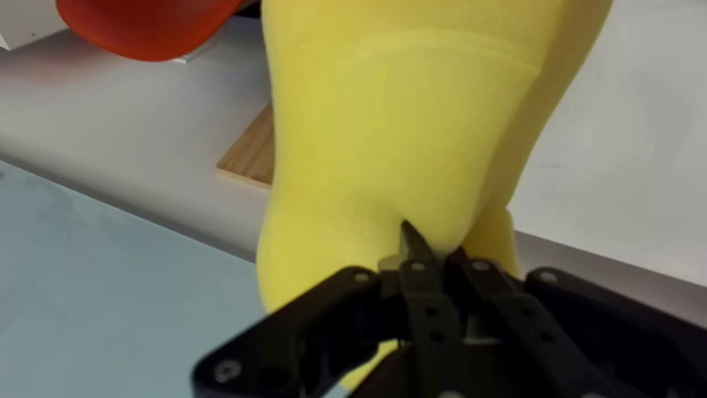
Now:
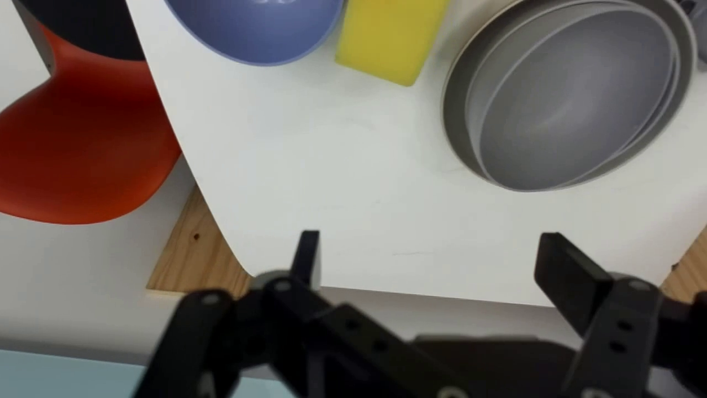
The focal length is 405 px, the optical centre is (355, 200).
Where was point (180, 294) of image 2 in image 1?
[249, 183]
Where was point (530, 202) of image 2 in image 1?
out of view
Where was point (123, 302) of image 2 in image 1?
[191, 176]
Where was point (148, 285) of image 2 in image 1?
[218, 164]
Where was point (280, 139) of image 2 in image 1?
out of view
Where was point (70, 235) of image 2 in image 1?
[164, 107]
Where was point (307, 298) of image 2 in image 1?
on the gripper
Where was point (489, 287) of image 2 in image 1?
[656, 246]
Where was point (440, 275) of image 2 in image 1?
[580, 210]
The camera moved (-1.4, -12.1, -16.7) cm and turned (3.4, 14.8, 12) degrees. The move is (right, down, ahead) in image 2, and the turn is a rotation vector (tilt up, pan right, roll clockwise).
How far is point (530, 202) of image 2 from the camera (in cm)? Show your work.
Match in image 1: out of view, so can't triangulate
Depth ≈ 53.5 cm
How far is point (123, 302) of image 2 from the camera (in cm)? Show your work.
Match in image 1: (191, 176)
Lens distortion: small
Corrected for the turn = (191, 176) rotated by (-3.4, -14.8, -12) degrees = (53, 250)
Disparity in x = 53 − 123 = -70 px
Pixels from centre = 53 − 355 = -302 px
Depth = (focal length × move right − pixels from centre × move ahead) ÷ disparity = (405 × (-1.4) − (-302) × (-16.7)) ÷ (-70) = (-567 − 5043.4) ÷ (-70) = -5610.4 ÷ (-70) = 80.1 cm
